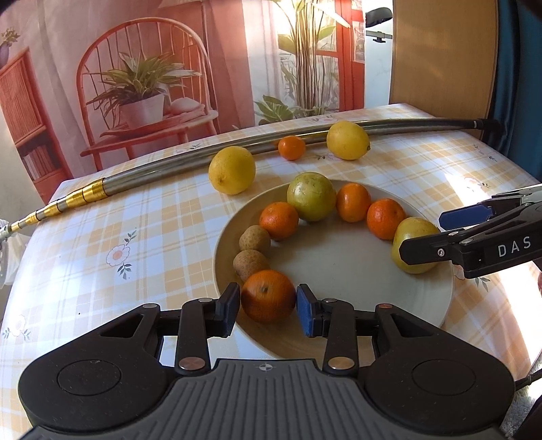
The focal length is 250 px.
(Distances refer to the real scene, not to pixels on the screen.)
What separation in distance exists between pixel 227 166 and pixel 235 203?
4.5cm

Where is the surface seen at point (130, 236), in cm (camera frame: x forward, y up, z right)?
(26.4, -0.8, -15.7)

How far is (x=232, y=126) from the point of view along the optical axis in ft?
2.45

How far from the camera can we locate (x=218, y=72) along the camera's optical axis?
619 mm

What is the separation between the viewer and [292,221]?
22.1 cm

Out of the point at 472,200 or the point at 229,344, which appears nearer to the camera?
the point at 229,344

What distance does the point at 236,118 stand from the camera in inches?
28.84

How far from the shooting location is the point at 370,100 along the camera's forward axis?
2.605 feet

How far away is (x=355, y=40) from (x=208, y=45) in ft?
1.50

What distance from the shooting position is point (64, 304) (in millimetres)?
196

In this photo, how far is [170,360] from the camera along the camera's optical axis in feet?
0.53

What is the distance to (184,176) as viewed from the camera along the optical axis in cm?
34.9

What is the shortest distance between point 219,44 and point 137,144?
39.2 centimetres

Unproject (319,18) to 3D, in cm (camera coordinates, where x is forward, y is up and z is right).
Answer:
(54.1, 62.2, 15.8)

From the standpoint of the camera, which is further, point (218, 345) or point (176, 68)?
point (176, 68)

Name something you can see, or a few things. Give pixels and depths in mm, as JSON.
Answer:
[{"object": "mandarin", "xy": [268, 295], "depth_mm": 143}, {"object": "green-yellow round fruit", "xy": [311, 195], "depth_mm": 221}, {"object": "plate", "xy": [350, 265], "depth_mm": 208}]

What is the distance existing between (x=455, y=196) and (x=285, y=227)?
0.802ft

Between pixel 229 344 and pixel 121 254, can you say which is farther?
pixel 121 254
